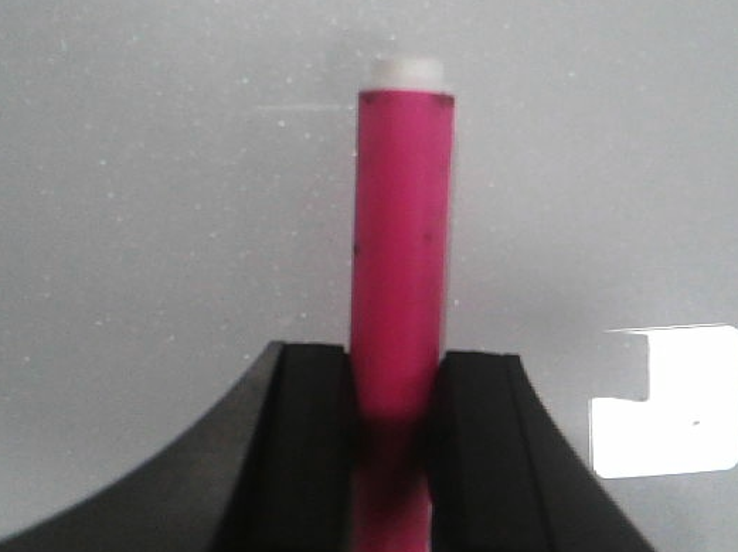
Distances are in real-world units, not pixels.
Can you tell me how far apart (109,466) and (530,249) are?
0.10 metres

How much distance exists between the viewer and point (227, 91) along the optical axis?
14.0 centimetres

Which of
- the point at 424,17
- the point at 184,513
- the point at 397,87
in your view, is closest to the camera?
the point at 184,513

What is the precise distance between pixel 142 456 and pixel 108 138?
0.07 meters

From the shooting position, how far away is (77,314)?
0.490 feet

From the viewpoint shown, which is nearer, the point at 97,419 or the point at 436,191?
the point at 436,191

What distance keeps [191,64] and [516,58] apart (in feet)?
0.21

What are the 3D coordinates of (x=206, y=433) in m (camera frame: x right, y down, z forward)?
(-0.020, 0.019, 0.088)

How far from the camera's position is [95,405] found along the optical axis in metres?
0.15

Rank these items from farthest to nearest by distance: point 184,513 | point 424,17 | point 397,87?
point 424,17
point 397,87
point 184,513

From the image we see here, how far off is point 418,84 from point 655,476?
110mm

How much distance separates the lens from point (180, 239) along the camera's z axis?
5.77 inches

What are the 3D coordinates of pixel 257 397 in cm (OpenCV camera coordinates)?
(-1.5, 1.6, 9.7)

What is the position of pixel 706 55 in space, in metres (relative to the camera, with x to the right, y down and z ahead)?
(0.070, -0.046, 0.141)

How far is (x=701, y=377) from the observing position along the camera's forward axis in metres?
0.15

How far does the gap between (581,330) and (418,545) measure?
62 mm

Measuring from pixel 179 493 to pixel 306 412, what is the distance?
0.02 m

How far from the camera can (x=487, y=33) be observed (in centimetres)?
13.9

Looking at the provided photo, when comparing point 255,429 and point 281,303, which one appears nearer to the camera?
point 255,429

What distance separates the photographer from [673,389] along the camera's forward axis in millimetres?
153

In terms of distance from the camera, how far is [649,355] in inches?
6.01

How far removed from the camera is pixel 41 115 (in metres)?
0.14
